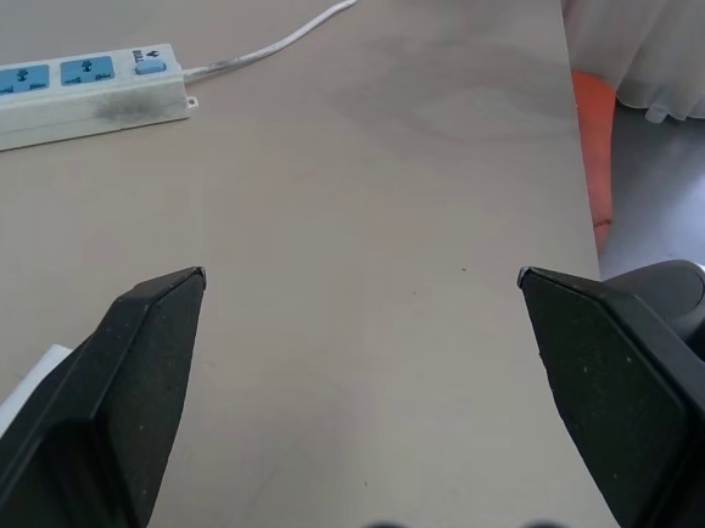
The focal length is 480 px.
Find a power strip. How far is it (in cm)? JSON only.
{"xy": [27, 104], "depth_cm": 29.6}
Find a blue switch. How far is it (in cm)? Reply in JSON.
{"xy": [151, 65], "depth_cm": 32.1}
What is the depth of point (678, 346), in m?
0.066
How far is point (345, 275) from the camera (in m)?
0.253
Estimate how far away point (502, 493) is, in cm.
18.7
